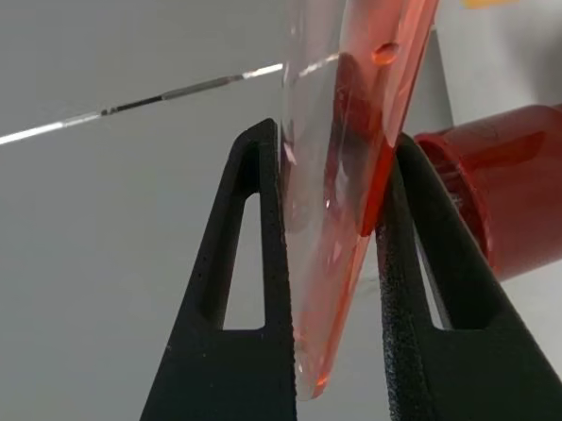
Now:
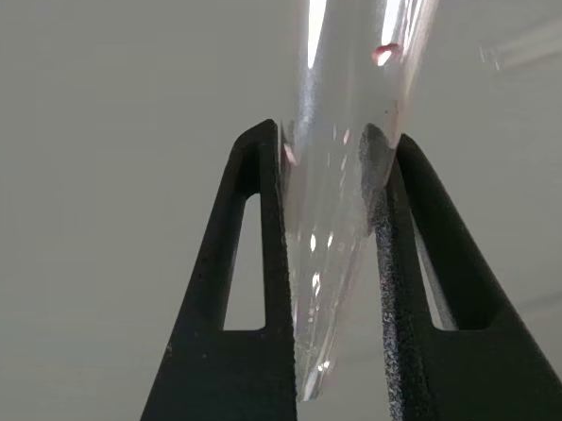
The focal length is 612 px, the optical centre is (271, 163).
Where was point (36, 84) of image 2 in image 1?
out of view
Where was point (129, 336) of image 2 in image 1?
out of view
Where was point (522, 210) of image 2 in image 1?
out of view
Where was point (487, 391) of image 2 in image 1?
on the gripper
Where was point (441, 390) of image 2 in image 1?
on the gripper
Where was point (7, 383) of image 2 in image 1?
out of view
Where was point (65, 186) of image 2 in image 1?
out of view
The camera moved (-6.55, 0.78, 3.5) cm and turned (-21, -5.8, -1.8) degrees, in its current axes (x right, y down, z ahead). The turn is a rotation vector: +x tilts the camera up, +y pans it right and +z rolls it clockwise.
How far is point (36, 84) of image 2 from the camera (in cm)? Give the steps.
Match in image 1: out of view, so can't triangulate
Depth by eye ≈ 38.4 cm
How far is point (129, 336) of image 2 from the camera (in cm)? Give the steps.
Match in image 1: out of view, so can't triangulate
Depth by eye ≈ 49.8 cm
